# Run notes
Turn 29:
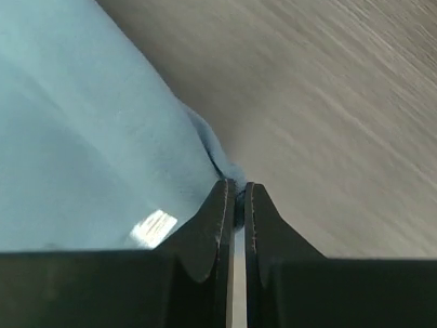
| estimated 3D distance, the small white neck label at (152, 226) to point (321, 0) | 6.7 inches. |
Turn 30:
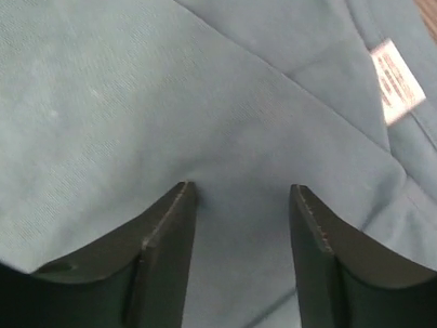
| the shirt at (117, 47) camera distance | 5.6 inches. |
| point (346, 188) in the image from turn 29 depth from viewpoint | 10.9 inches. |
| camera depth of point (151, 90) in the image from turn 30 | 5.7 inches. |
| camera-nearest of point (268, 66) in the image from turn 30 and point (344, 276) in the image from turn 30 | Point (344, 276) in the image from turn 30. |
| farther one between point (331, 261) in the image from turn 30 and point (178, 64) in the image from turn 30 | Point (178, 64) in the image from turn 30. |
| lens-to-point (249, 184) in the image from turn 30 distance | 6.1 inches. |
